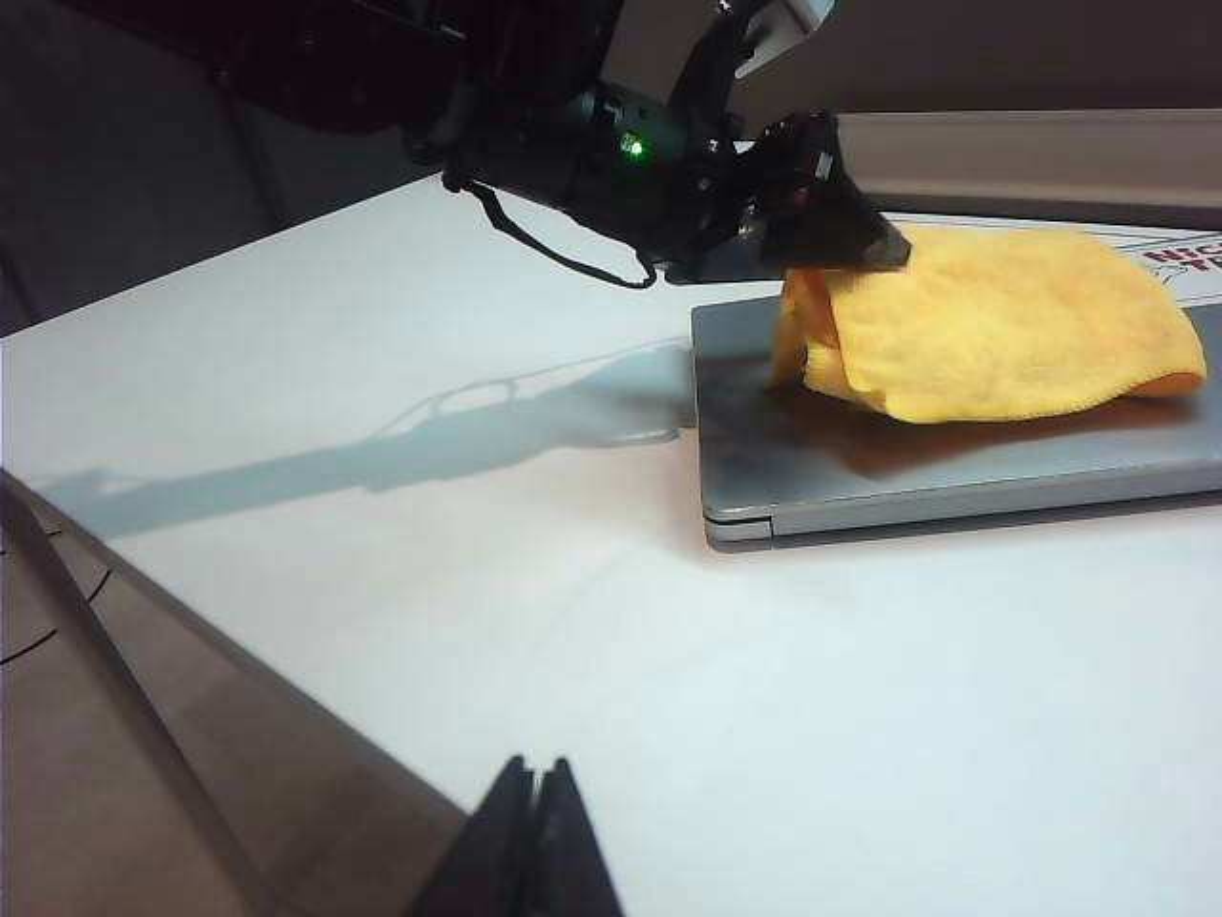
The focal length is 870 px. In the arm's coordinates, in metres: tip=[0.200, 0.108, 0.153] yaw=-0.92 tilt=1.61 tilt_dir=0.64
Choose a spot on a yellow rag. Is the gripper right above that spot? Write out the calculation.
Yellow rag: pixel (1003, 323)
Spot straight below the gripper: below the image
Error right in the image ~ 0.157 m
Error up in the image ~ 0.287 m
Image right, in the arm's axes = (cos(yaw), sin(yaw)) = (cos(-0.92), sin(-0.92)) = (0.606, -0.796)
Image up, in the arm's axes = (-sin(yaw), cos(yaw)) = (0.796, 0.606)
Move = error right * image right + error up * image up = 0.157 * (0.606, -0.796) + 0.287 * (0.796, 0.606) = (0.324, 0.049) m
Goal = tip + move = (0.200, 0.108) + (0.324, 0.049) = (0.524, 0.157) m
Length of the move = sqrt(0.324**2 + 0.049**2) = 0.328 m
Lined up (within 0.02 m)? 0.328 >= 0.02, so no
